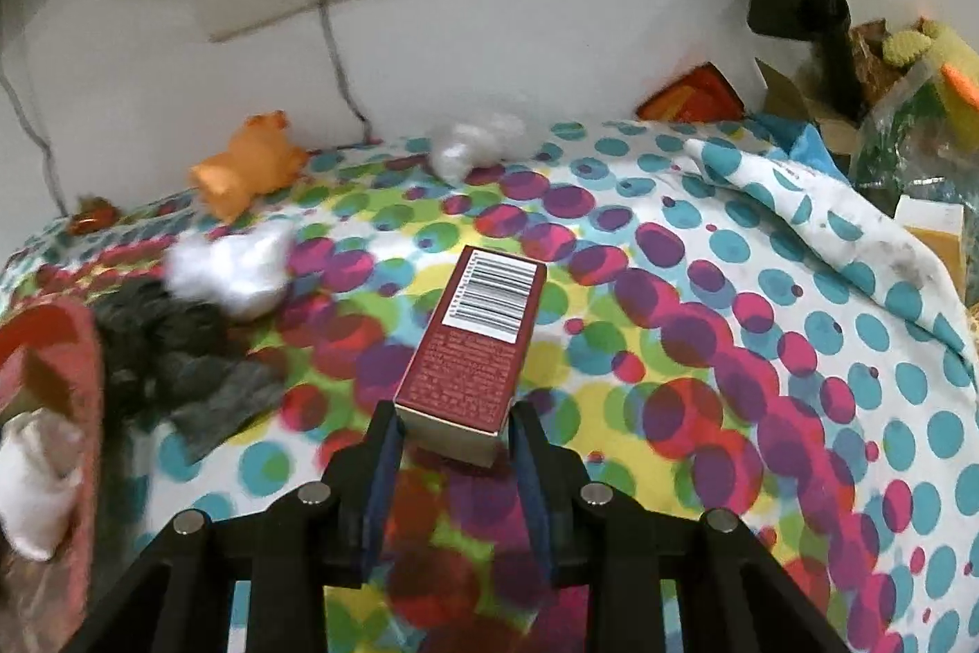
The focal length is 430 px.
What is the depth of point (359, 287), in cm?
20.5
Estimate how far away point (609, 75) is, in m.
0.263
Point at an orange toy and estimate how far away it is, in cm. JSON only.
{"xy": [259, 162], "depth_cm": 25.3}
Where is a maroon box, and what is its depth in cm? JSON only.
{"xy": [455, 393], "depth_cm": 10.2}
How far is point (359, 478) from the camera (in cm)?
8.2
